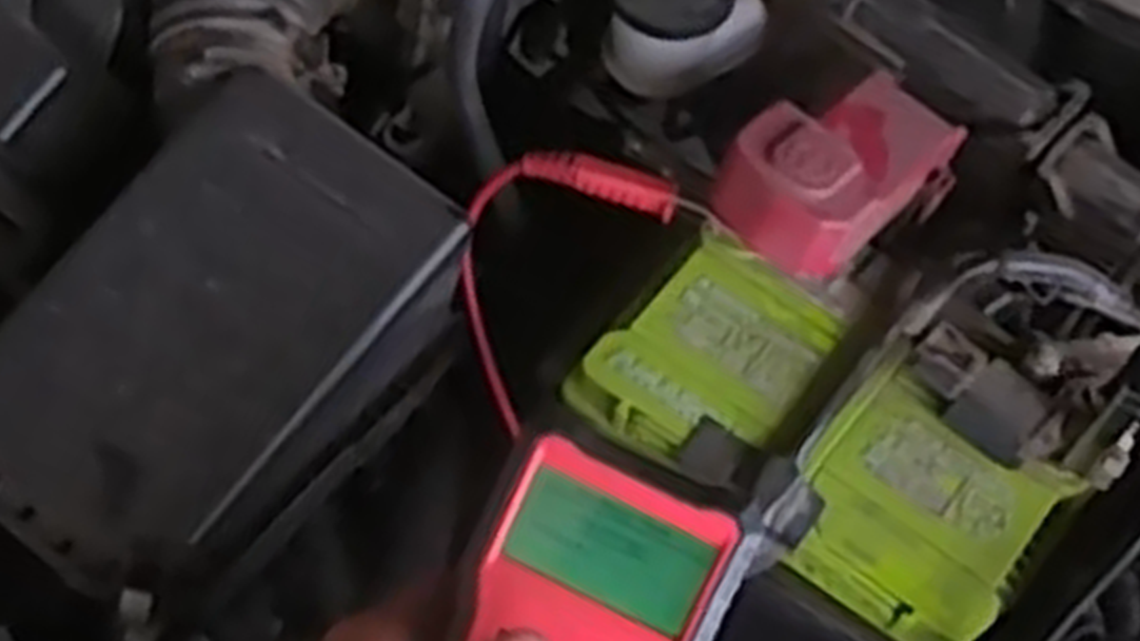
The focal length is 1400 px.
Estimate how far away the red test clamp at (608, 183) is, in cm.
58.1
